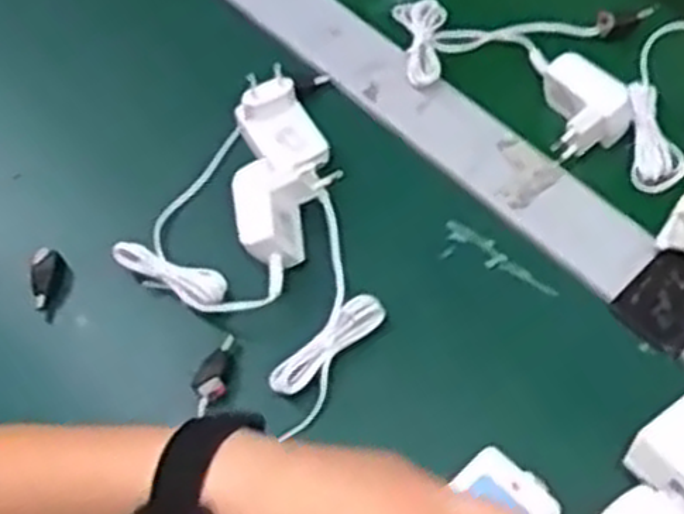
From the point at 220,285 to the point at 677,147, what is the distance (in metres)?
0.304

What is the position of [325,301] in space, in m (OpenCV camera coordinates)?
(-0.009, 0.027, 0.612)

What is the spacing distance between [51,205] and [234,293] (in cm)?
59.0

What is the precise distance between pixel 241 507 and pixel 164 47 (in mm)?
744

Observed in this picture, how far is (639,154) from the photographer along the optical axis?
63.9 cm

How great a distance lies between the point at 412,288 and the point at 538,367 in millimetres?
89

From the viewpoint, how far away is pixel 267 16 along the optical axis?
749mm

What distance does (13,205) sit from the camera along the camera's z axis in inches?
44.82

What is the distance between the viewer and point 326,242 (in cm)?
62.8

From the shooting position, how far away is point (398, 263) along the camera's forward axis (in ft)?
2.029

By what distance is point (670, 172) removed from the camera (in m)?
0.632

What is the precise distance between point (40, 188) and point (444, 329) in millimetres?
662

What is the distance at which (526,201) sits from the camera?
0.636 metres

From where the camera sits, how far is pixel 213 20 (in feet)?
3.485

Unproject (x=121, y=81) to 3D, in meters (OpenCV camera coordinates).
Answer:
(-0.220, -0.178, 1.092)

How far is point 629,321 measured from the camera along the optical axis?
575mm

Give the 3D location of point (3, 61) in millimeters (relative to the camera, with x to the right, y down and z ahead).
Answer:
(-330, -192, 1077)
